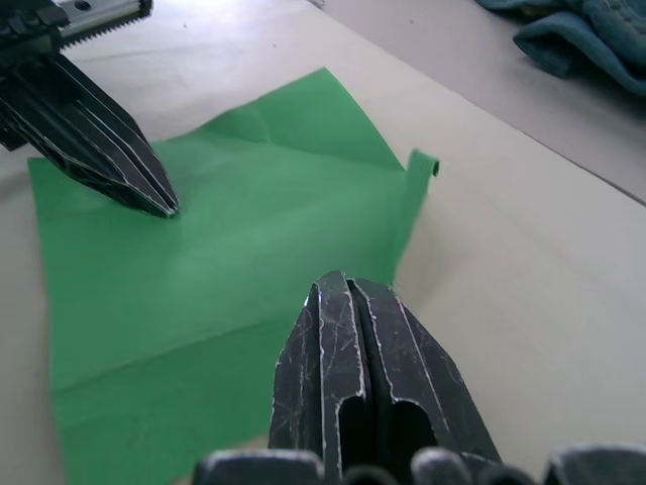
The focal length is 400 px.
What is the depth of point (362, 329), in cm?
7.1
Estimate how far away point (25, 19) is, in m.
0.135
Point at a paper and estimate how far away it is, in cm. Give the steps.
Pixel: (176, 310)
Endpoints: (52, 336), (413, 223)
Size in pixels = √((413 - 52)² + (336 - 223)²) = 378 px
Physical size ≈ 13.0 cm
Distance from the camera = focal length × physical size / size in pixels = 400 × 13.0 / 378 = 13.8 cm
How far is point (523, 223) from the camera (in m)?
0.174
